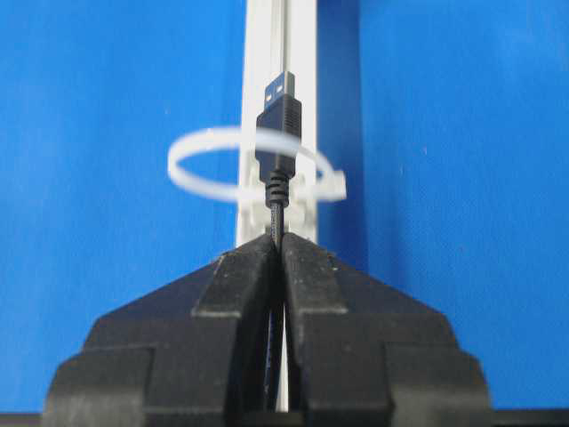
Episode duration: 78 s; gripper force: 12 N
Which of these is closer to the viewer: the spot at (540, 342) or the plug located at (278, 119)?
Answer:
The plug located at (278, 119)
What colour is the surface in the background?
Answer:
The background surface is blue.
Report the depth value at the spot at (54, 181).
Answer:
Around 24.2 cm
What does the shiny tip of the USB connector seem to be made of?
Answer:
Metal
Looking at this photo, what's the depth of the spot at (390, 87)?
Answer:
Around 26.2 cm
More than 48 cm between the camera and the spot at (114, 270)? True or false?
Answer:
False
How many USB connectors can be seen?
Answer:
Just one
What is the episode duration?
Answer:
The episode duration is 78 s.
